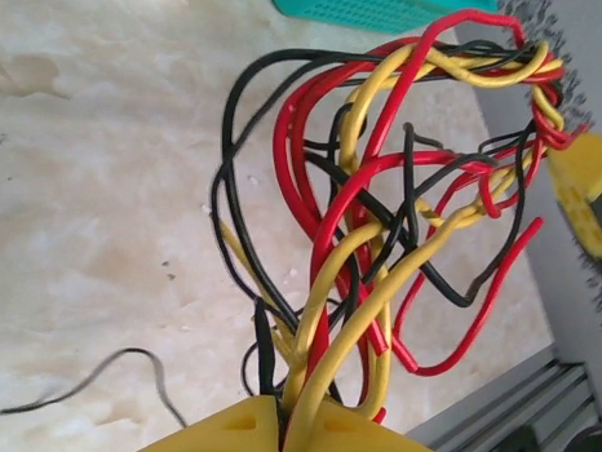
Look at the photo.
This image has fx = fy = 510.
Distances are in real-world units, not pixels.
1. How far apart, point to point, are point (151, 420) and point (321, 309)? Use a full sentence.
The distance of point (151, 420) from point (321, 309) is about 0.218m.
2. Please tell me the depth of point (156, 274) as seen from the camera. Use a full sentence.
The distance from the camera to point (156, 274) is 0.296m.
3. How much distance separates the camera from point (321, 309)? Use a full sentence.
The camera sees point (321, 309) at a depth of 0.089m.
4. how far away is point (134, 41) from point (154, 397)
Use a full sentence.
The Euclidean distance from point (154, 397) to point (134, 41) measures 0.227m.
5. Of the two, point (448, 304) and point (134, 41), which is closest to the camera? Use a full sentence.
Between point (448, 304) and point (134, 41), the one that comes first in depth is point (134, 41).
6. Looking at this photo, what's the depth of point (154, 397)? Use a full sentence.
Point (154, 397) appears at a camera distance of 0.273m.
